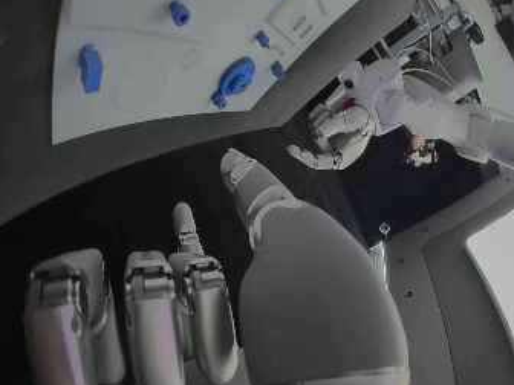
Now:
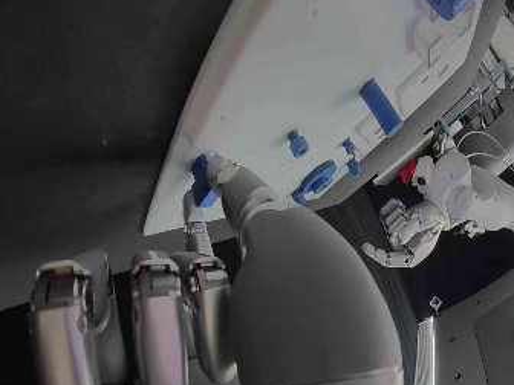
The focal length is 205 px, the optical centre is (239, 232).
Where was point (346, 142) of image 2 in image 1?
[260, 35]
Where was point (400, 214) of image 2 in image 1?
[326, 116]
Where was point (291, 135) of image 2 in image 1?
[173, 5]
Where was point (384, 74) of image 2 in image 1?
out of view
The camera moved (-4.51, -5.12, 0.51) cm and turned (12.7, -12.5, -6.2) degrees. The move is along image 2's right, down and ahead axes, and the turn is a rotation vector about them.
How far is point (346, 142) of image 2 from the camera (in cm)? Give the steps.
Same point in image 1: (260, 35)
Lens distortion: too large to triangulate
Depth: about 23.7 cm
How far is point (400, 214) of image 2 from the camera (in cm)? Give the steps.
Same point in image 1: (326, 116)
Lens distortion: too large to triangulate
Depth: about 30.2 cm
